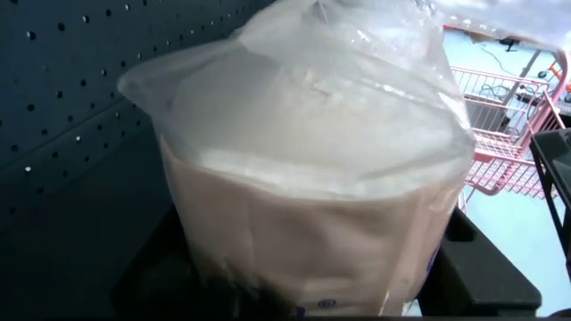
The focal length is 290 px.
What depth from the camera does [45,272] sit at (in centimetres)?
23.4

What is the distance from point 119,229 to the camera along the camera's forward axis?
26.8 cm

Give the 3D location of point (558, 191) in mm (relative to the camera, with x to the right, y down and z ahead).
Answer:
(407, 39, 424)

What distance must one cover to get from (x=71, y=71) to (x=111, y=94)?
0.046 m

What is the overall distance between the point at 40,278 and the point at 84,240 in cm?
3.9

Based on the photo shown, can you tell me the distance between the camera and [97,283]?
0.232 m

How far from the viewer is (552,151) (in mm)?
482

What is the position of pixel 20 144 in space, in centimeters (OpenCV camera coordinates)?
(-21.3, -1.6, 23.5)

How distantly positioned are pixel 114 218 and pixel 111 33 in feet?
0.594

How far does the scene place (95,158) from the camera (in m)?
0.308

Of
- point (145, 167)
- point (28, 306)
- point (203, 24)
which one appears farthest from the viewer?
point (203, 24)

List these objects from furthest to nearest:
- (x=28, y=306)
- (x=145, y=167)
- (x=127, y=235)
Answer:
(x=145, y=167)
(x=127, y=235)
(x=28, y=306)

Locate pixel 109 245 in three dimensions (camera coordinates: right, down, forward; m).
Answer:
(-0.154, 0.072, 0.256)

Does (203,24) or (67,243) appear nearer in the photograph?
(67,243)

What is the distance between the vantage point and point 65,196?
0.280 m

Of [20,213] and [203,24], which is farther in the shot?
[203,24]

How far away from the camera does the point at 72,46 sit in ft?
0.826

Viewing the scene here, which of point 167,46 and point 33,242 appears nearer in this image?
point 33,242

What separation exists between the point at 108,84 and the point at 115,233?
0.492 feet

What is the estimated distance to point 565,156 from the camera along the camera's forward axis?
0.470m

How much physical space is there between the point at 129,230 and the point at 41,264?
68mm

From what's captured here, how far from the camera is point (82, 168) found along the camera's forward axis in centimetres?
29.5

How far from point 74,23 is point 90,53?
2.7 cm
